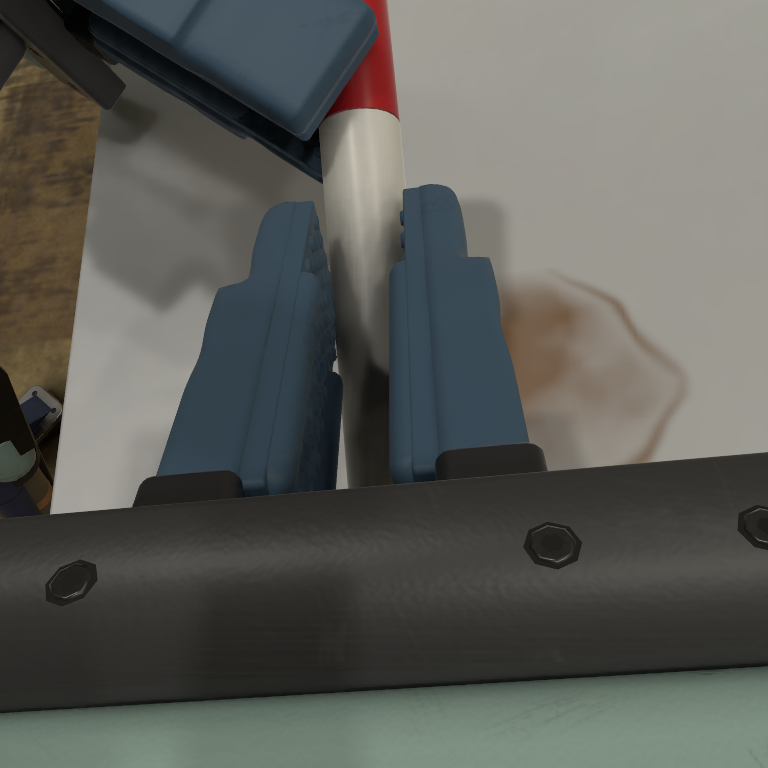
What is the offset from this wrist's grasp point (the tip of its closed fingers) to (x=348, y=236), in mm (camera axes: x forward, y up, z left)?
(-3, 3, 4)

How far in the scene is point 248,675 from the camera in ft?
0.18

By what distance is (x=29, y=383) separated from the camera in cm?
111.3

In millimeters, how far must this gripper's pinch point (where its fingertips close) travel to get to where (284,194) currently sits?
104

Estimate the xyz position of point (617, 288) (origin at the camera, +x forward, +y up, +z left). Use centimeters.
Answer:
(21.4, 2.8, -6.9)

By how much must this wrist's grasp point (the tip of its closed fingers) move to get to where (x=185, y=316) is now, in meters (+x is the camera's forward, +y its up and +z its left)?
(0.081, -0.005, 0.060)

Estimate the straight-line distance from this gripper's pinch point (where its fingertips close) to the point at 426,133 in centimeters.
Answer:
11.1

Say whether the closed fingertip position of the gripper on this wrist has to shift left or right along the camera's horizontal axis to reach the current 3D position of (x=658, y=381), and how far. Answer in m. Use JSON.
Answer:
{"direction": "right", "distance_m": 0.080}

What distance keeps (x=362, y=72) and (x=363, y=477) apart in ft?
0.28

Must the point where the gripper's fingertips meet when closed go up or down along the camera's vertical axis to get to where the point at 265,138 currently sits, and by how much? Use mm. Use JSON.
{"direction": "up", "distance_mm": 31}

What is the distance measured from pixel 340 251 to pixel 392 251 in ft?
0.04

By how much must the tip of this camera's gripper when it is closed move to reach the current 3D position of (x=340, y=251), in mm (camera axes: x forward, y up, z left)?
(-2, 0, 6)

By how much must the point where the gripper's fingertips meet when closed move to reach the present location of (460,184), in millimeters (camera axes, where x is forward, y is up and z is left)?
(84, 38, -28)

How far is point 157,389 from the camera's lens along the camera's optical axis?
8.79 inches

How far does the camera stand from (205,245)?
24.1 centimetres

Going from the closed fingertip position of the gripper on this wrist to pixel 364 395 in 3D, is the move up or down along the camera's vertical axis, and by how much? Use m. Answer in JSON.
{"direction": "down", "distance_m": 0.029}

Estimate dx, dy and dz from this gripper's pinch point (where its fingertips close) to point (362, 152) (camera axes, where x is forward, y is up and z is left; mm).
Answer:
(-2, 21, 1)

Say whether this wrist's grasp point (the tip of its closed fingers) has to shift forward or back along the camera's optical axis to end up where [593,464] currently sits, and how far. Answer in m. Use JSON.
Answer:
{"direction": "forward", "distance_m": 0.044}

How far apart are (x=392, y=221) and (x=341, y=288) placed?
0.02 metres

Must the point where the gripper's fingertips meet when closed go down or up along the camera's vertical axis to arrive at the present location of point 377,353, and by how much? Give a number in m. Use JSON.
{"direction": "down", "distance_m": 0.021}
